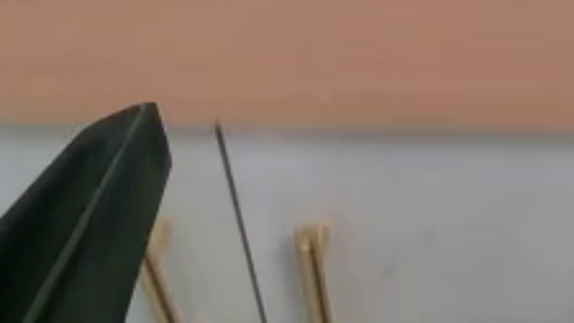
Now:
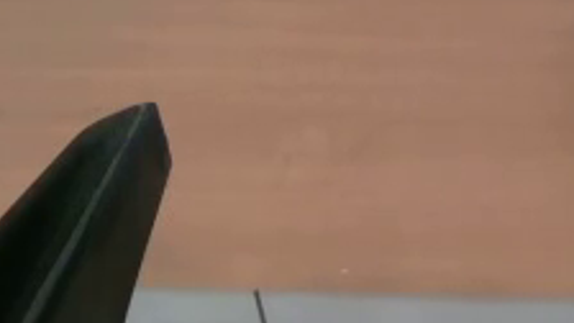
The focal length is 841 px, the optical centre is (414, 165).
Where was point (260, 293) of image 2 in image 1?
[222, 131]
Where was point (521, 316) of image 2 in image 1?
[537, 153]
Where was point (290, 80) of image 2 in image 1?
out of view
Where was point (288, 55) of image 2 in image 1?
out of view
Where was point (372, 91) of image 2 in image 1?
out of view
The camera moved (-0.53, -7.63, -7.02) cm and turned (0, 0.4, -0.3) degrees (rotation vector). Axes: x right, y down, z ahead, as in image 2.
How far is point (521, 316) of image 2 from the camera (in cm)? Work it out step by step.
Same point in image 1: (537, 153)
Lens distortion: small
Corrected for the turn = (537, 153) rotated by (0, -0.4, 0.3) degrees = (531, 154)
Disparity in y = 154 − 316 = -162 px
Pixels from centre = 154 − 165 = -11 px
Depth = (focal length × move down − pixels from centre × move ahead) ÷ disparity = (841 × (-7.63) − (-11) × (-7.02)) ÷ (-162) = (-6416.83 − 77.22) ÷ (-162) = -6494.05 ÷ (-162) = 40.1 cm
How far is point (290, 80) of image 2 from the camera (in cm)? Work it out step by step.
Same point in image 1: out of view, so can't triangulate
Estimated depth ≈ 49.8 cm
